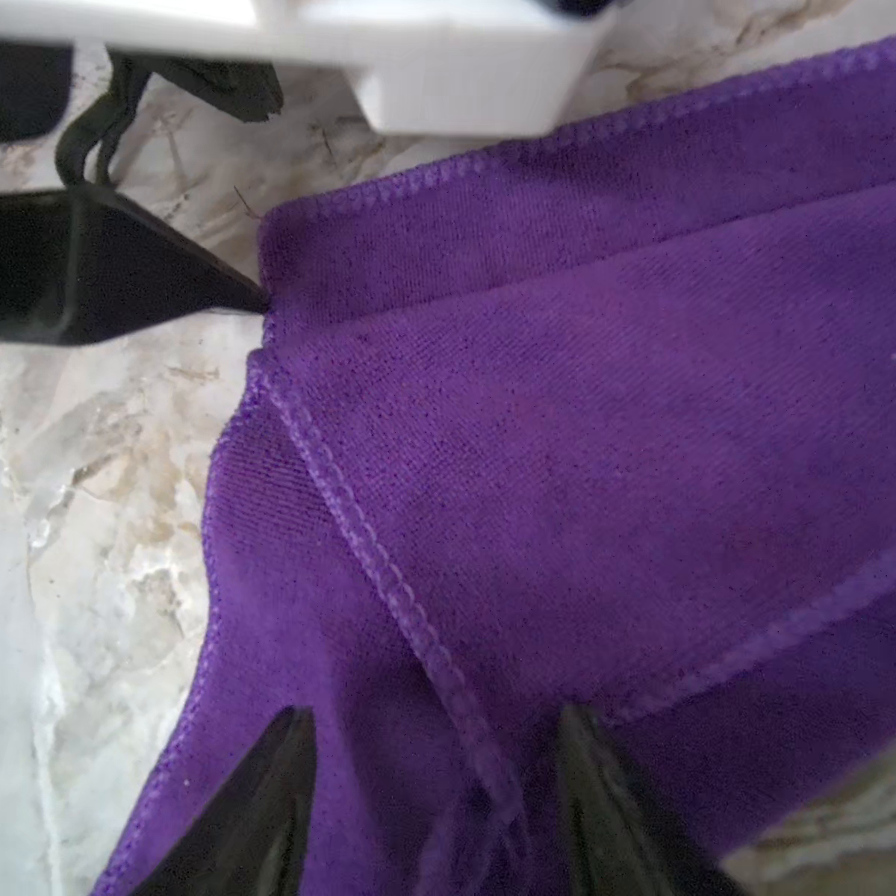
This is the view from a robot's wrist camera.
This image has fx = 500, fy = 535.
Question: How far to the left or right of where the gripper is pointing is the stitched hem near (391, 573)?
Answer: 1.1 cm left

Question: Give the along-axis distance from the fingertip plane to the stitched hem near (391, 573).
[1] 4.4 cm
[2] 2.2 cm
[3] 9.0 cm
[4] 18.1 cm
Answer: [2]

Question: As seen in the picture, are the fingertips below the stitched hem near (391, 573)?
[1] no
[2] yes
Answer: [2]

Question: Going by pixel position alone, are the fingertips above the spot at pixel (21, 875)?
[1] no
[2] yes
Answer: [2]

